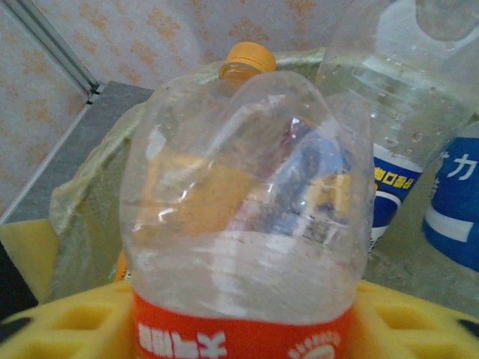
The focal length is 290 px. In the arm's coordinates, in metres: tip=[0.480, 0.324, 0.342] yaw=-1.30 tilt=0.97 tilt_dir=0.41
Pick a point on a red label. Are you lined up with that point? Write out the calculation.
Red label: at (247, 336)
Spot straight below the gripper: (243, 287)
Error right in the picture ≈ 0.007 m
Error up in the picture ≈ -0.015 m
Picture right, in the arm's axes = (cos(yaw), sin(yaw)) = (cos(-1.30), sin(-1.30)) = (0.267, -0.964)
Picture up, in the arm's axes = (-sin(yaw), cos(yaw)) = (0.964, 0.267)
Move = error right × picture right + error up × picture up = 0.007 × (0.267, -0.964) + (-0.015) × (0.964, 0.267) = (-0.013, -0.011) m
New position = tip + move = (0.480, 0.324) + (-0.013, -0.011) = (0.467, 0.313) m
Length of the move = √((-0.013)² + (-0.011)²) = 0.017 m
Lined up (within 0.02 m)? 0.017 < 0.02, so yes
